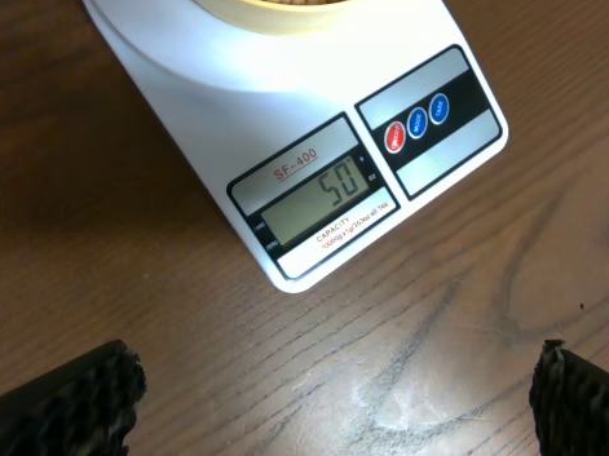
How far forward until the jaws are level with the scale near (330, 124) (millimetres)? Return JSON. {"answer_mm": 126}
